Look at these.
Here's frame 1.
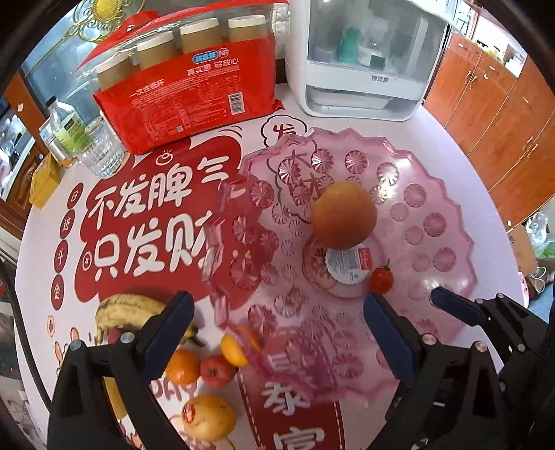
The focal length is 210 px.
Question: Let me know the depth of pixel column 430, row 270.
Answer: 7.5 inches.

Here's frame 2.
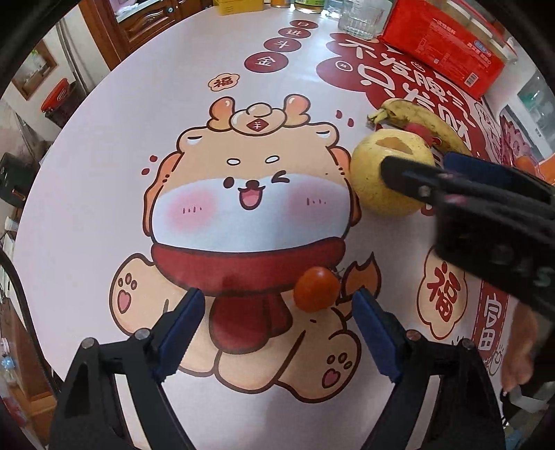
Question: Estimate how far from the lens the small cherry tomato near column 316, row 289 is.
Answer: 4.9 inches.

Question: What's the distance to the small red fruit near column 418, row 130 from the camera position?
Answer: 6.2 inches.

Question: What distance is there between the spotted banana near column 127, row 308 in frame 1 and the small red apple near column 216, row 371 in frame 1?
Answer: 4.5 inches.

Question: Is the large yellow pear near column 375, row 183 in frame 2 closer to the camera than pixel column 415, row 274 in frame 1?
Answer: Yes.

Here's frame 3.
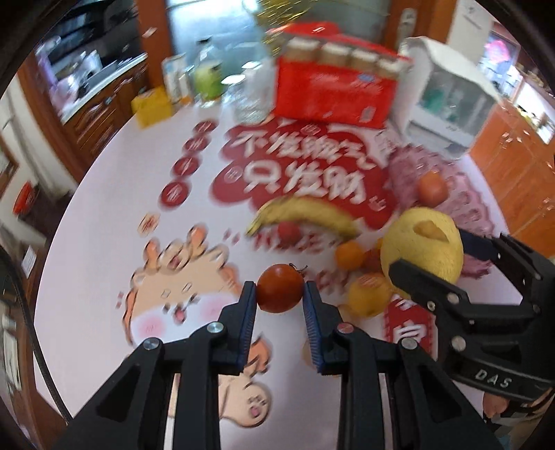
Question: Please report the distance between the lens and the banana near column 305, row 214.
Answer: 11.2 inches.

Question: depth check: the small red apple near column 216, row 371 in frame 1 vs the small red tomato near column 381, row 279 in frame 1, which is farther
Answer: The small red tomato.

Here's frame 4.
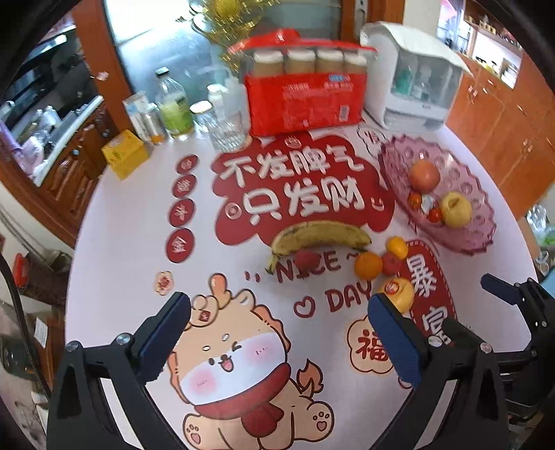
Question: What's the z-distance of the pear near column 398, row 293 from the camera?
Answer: 8.7 inches.

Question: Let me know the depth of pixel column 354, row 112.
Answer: 17.1 inches.

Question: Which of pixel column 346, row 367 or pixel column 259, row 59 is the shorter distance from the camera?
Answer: Pixel column 346, row 367.

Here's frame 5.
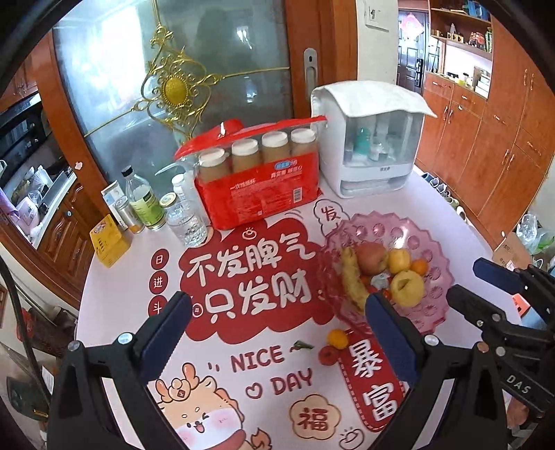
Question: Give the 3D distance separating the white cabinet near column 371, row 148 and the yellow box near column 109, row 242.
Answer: 29.5 inches.

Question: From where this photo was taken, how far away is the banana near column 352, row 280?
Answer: 13.7 inches.

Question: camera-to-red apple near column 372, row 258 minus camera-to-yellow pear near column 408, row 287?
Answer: 2.1 inches.

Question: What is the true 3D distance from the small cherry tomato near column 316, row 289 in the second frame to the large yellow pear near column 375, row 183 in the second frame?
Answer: 3.0 inches.

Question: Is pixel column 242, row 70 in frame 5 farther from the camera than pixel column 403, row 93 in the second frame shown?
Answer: Yes.

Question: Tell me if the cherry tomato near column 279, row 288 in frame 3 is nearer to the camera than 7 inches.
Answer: Yes.

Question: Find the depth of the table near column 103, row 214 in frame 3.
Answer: 12.0 inches.

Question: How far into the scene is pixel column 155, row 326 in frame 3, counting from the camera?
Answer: 9.0 inches.

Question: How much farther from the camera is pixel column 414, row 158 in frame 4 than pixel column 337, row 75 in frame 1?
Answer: 4.9 inches.

